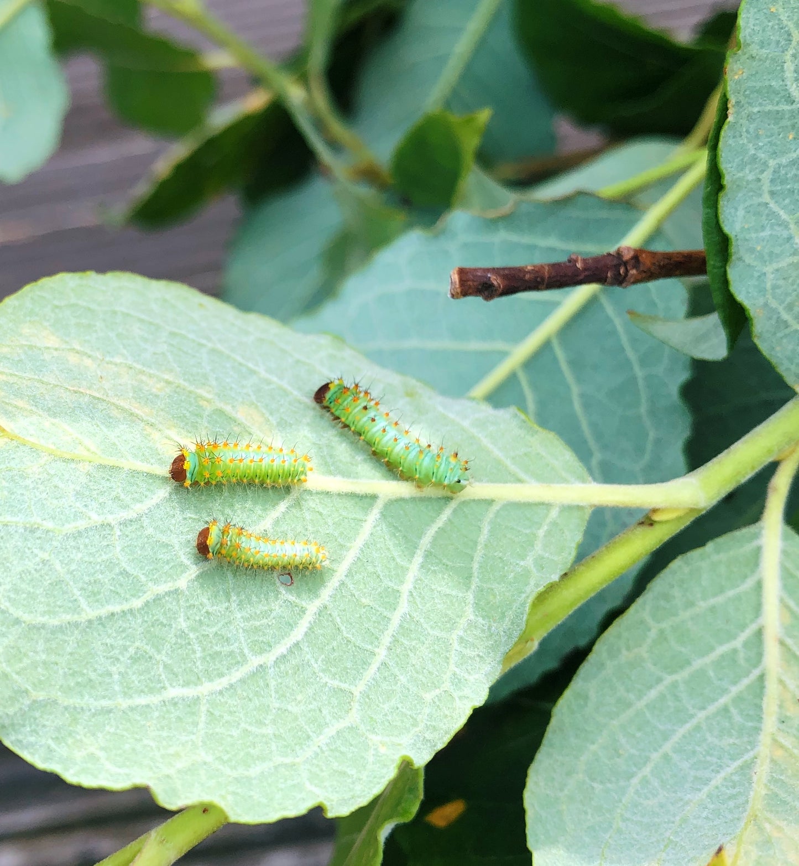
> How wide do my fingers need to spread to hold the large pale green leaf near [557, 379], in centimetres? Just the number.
3.5
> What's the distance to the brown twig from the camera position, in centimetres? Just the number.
9.7
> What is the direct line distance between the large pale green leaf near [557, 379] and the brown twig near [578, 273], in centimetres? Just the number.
2.4
